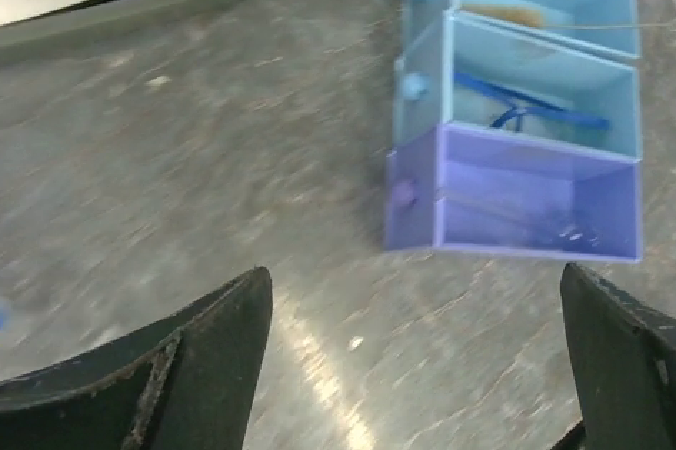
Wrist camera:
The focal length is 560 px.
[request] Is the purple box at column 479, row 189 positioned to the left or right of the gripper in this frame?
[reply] For the purple box at column 479, row 189, it's right.
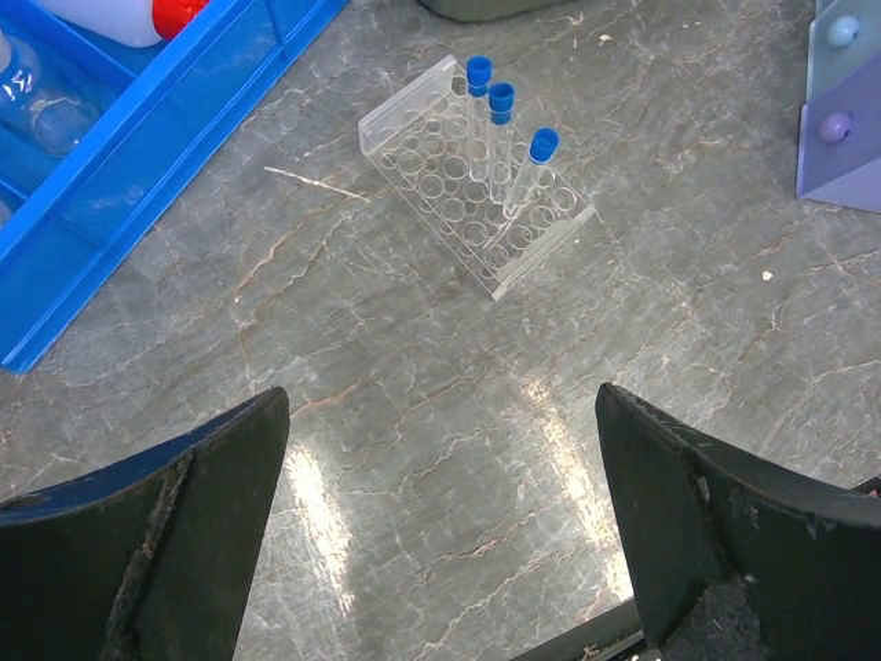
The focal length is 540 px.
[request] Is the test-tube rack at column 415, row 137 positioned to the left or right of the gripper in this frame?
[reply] For the test-tube rack at column 415, row 137, it's left.
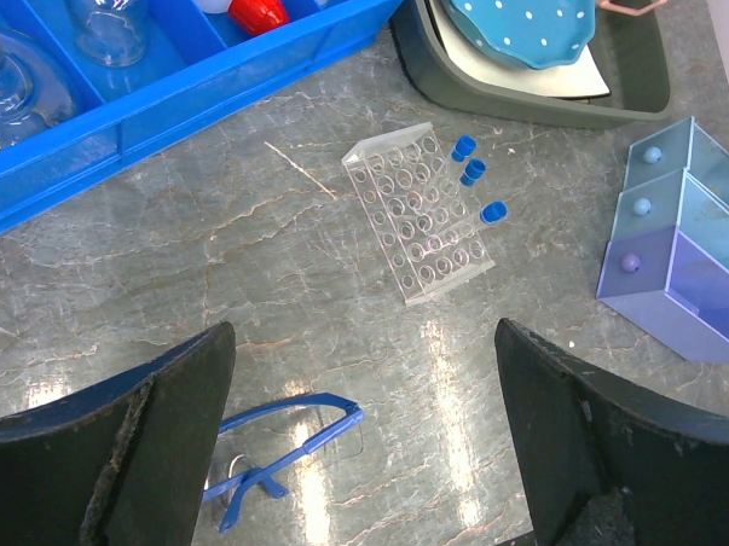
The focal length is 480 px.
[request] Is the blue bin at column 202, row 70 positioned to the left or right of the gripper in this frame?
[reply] For the blue bin at column 202, row 70, it's left.
